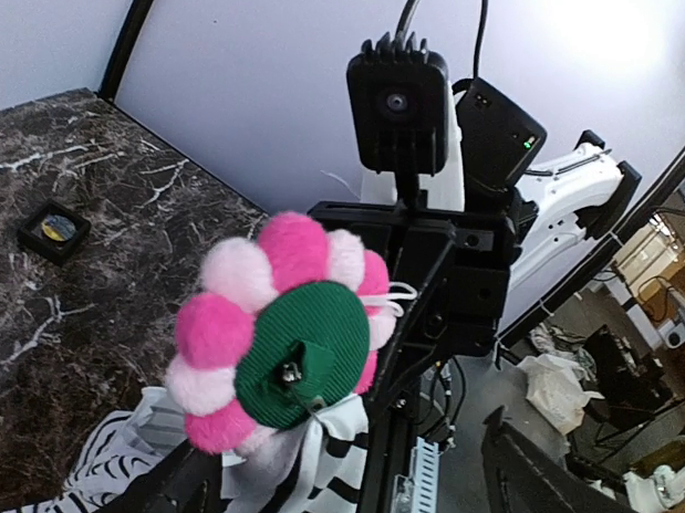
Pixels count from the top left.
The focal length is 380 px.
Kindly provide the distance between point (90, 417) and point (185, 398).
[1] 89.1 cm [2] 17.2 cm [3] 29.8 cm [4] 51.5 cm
[3]
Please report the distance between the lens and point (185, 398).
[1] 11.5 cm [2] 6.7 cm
[2]
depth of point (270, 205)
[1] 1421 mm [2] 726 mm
[2]
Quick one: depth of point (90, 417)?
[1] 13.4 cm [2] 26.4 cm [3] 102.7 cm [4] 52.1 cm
[2]
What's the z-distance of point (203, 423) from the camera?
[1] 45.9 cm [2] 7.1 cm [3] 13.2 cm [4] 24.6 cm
[2]
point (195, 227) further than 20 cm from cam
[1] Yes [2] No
[1]
